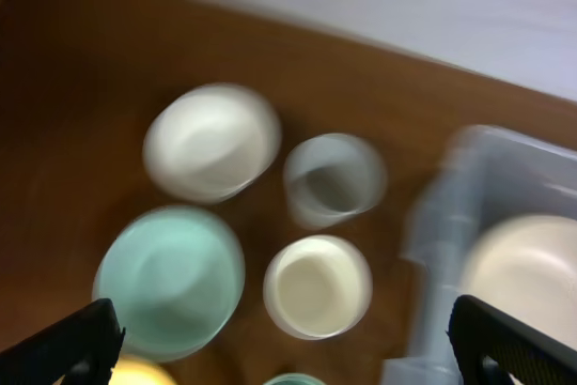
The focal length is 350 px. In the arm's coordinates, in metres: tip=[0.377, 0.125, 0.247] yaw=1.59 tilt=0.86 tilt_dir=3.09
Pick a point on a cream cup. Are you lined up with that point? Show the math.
Cream cup: pixel (317, 286)
Where the gripper would land if lowered straight down: (263, 332)
Error right in the picture ≈ 0.045 m
Error up in the picture ≈ 0.038 m
Picture right, in the arm's axes = (cos(yaw), sin(yaw)) = (cos(1.59), sin(1.59)) = (-0.019, 1.000)
Picture up, in the arm's axes = (-sin(yaw), cos(yaw)) = (-1.000, -0.019)
Move = error right * picture right + error up * picture up = 0.045 * (-0.019, 1.000) + 0.038 * (-1.000, -0.019) = (-0.039, 0.044) m
Goal = tip + move = (0.377, 0.125) + (-0.039, 0.044) = (0.338, 0.169) m
Length of the move = sqrt((-0.039)^2 + 0.044^2) = 0.059 m
Lined up (within 0.02 m)? 0.059 >= 0.02, so no
